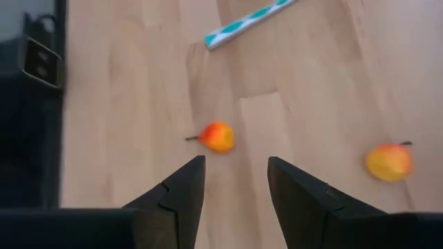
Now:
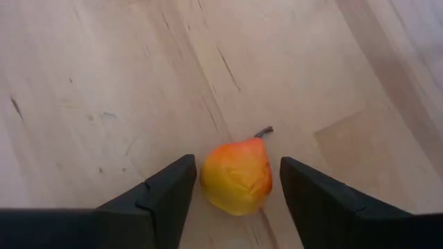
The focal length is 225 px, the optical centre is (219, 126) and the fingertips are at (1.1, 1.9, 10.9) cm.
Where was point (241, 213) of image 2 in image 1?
[391, 180]
